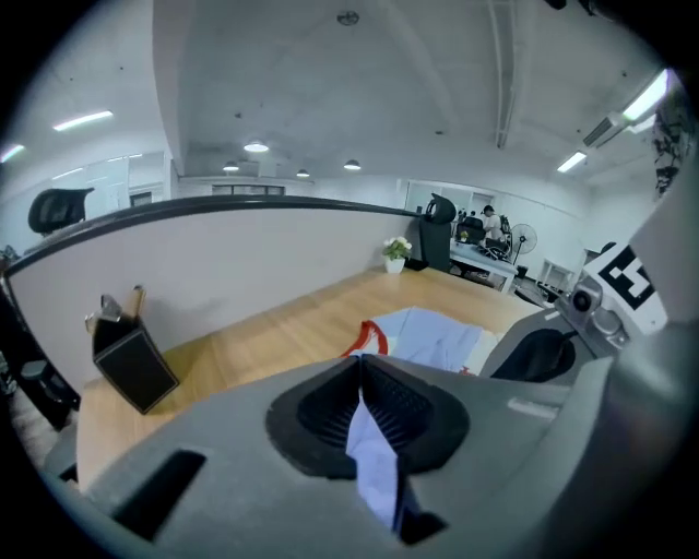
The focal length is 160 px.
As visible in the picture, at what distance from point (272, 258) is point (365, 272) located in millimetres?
390

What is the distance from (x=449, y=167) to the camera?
12.876ft

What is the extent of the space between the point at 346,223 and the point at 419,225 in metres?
0.526

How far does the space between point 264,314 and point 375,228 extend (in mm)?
486

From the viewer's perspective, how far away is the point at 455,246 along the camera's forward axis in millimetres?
1568

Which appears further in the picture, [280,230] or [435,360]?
[280,230]

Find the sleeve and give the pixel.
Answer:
(377,459)

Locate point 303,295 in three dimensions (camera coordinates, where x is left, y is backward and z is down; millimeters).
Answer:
(147, -455, 55)

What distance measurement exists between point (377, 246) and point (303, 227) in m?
0.377

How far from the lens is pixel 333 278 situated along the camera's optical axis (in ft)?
1.762

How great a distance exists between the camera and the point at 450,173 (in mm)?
3975

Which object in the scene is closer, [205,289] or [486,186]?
[205,289]

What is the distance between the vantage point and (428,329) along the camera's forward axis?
0.352 m

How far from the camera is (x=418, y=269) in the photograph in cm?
75.8

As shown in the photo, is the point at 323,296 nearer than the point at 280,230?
No

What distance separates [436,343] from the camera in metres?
0.307

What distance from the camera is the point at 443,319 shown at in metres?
0.379

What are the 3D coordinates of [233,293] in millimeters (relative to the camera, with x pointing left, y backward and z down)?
(252, -296, 36)
